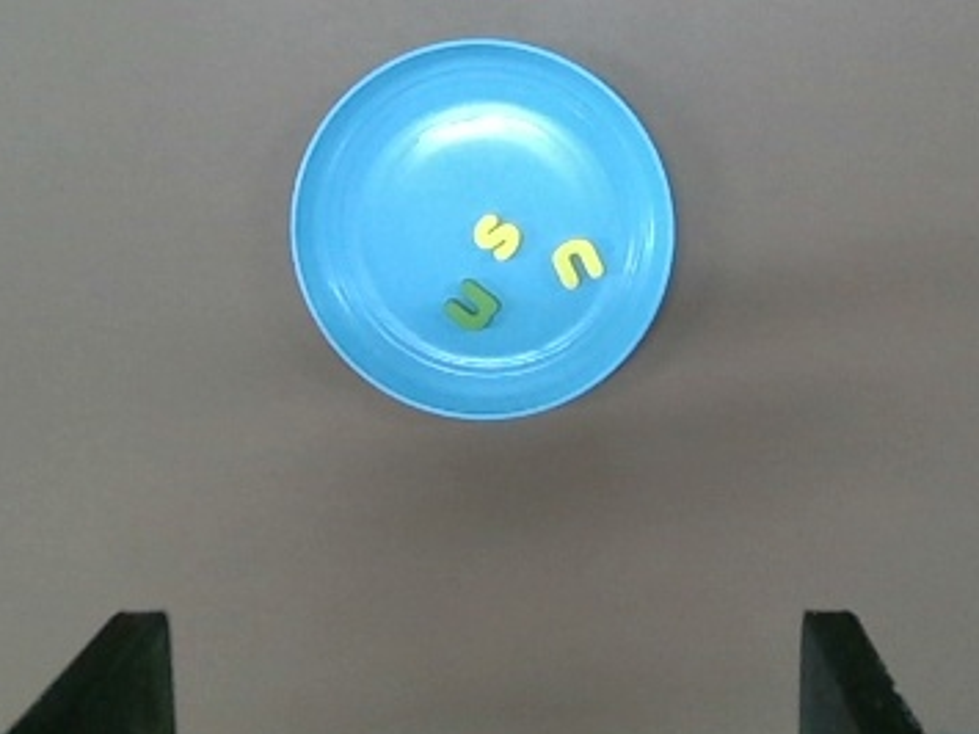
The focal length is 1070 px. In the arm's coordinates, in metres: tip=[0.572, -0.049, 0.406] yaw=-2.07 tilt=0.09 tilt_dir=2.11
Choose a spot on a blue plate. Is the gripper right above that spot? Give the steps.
Blue plate: at (483, 238)
Going straight down, the gripper lands at: (571, 223)
Gap right in the image ≈ -0.046 m
Gap up in the image ≈ -0.007 m
Image right, in the arm's axes = (cos(yaw), sin(yaw)) = (cos(-2.07), sin(-2.07)) = (-0.479, -0.878)
Image up, in the arm's axes = (-sin(yaw), cos(yaw)) = (0.878, -0.479)
Move = gap right × image right + gap up × image up = -0.046 × (-0.479, -0.878) + (-0.007) × (0.878, -0.479) = (0.016, 0.044) m
Target = tip + move = (0.572, -0.049) + (0.016, 0.044) = (0.588, -0.005) m
Distance to move = √(0.016² + 0.044²) = 0.047 m
Lined up (within 0.02 m)? 0.047 ≥ 0.02, so no
